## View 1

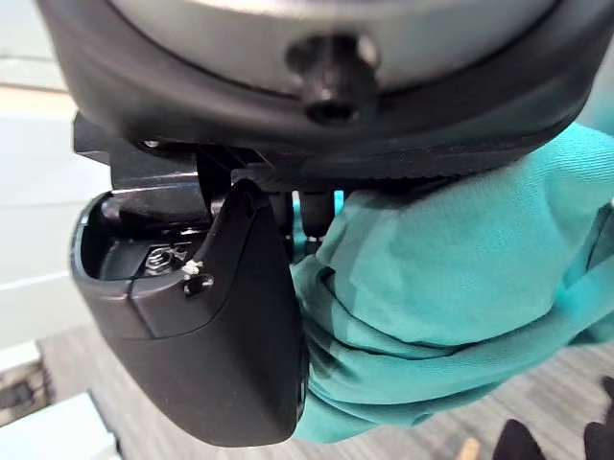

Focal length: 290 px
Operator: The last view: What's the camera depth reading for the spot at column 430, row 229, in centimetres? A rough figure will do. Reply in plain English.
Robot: 7 cm or so.
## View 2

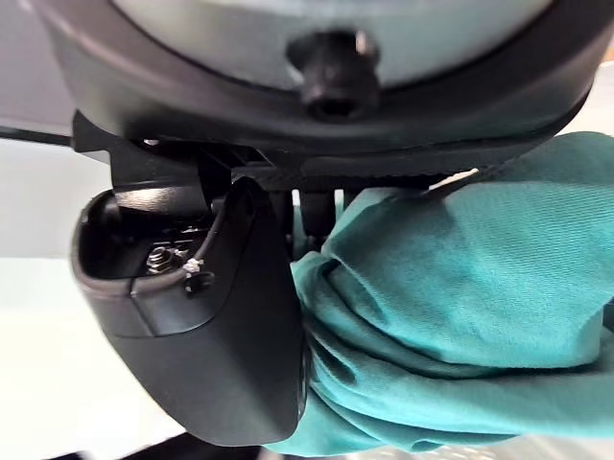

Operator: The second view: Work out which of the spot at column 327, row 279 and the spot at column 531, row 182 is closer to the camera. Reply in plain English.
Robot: That's the spot at column 531, row 182.
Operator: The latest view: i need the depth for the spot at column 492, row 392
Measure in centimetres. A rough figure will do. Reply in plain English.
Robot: It's roughly 8 cm from the lens.
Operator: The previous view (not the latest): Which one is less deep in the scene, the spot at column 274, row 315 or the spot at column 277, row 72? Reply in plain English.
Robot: The spot at column 277, row 72 is the nearer one.
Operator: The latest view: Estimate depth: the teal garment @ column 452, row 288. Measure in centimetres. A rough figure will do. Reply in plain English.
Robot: About 7 cm.
